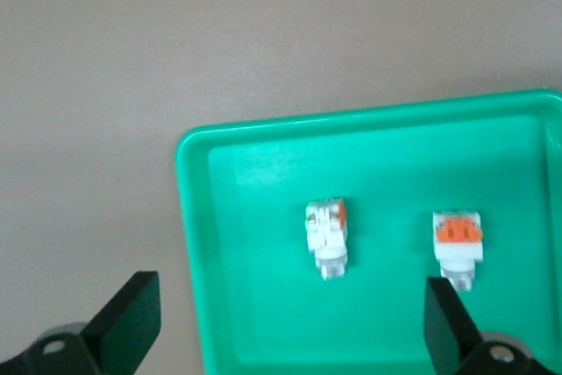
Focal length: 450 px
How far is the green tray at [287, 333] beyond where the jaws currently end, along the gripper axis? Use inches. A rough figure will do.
approximately 10 in
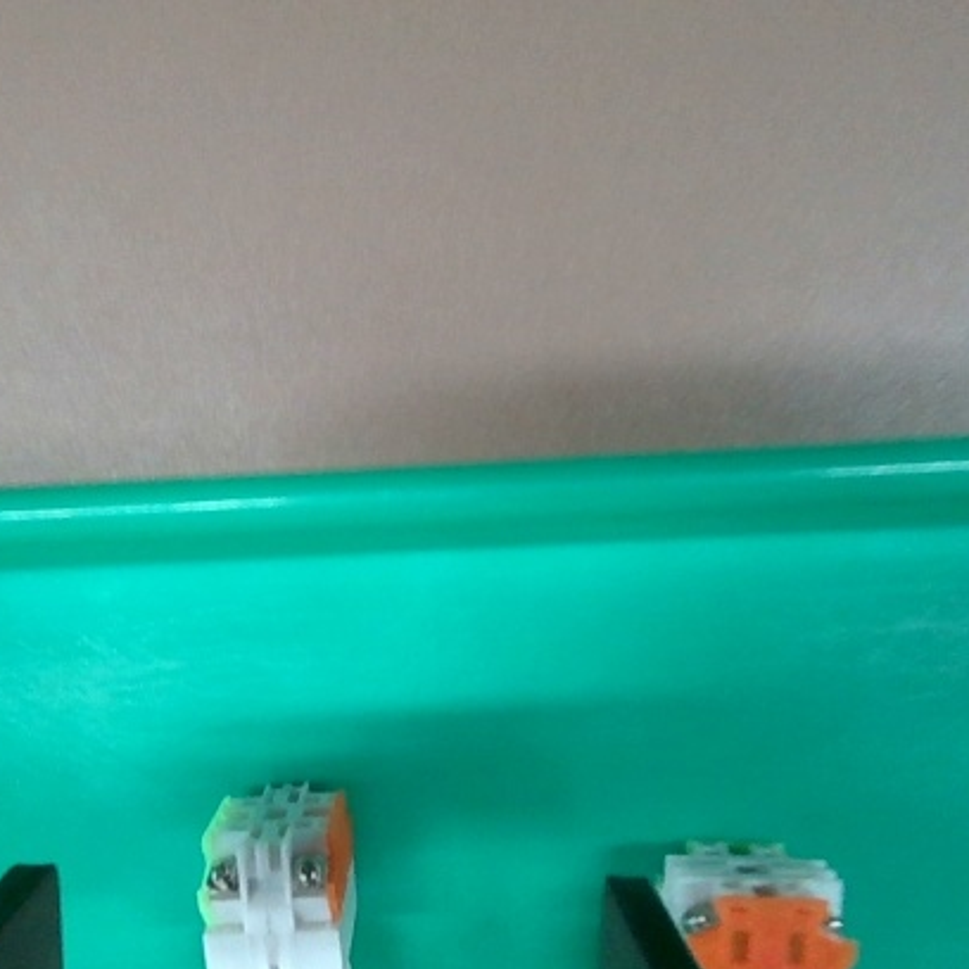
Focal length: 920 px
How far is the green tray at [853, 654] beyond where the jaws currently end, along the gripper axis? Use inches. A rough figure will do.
approximately 2 in
